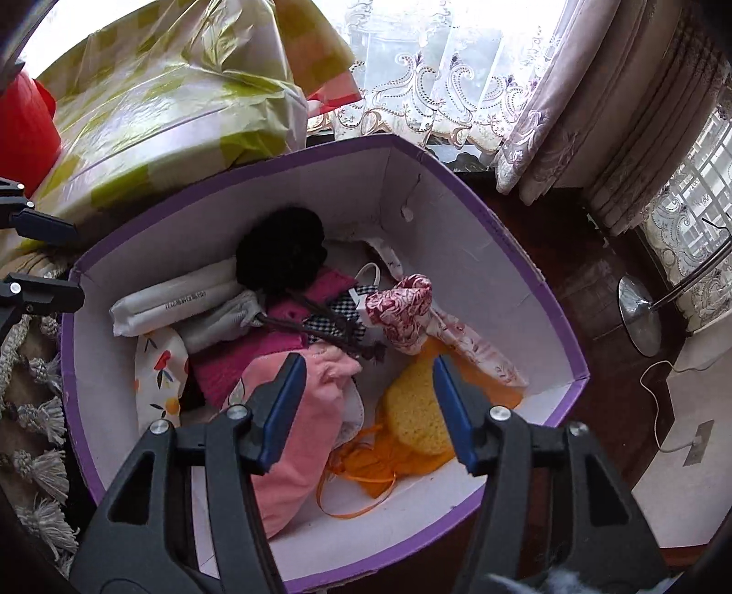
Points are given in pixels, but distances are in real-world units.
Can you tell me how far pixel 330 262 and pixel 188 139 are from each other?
0.568 ft

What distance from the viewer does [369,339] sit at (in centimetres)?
20.3

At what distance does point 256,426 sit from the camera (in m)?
0.070

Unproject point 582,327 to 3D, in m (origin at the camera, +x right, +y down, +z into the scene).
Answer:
(0.886, 0.182, 0.926)

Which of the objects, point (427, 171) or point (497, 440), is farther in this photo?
point (427, 171)

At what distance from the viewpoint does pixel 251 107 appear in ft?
0.568

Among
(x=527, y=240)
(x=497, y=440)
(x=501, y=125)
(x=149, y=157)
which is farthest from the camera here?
(x=527, y=240)

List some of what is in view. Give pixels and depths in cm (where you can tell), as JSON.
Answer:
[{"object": "purple box", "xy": [540, 293], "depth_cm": 16.3}, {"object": "red flask", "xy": [25, 133]}, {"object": "black fluffy ball", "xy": [282, 249], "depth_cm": 21.7}]

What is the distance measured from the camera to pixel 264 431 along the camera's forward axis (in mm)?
69

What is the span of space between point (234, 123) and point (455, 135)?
98.8cm

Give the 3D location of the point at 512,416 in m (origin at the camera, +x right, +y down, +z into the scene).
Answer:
(0.042, 0.039, 0.070)

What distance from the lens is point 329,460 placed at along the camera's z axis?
0.187m

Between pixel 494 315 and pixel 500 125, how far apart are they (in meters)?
1.004

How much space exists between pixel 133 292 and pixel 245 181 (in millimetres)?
146

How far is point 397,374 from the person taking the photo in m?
0.228

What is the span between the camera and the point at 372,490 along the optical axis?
0.177m

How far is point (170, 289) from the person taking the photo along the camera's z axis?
0.181 meters

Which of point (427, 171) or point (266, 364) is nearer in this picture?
point (266, 364)
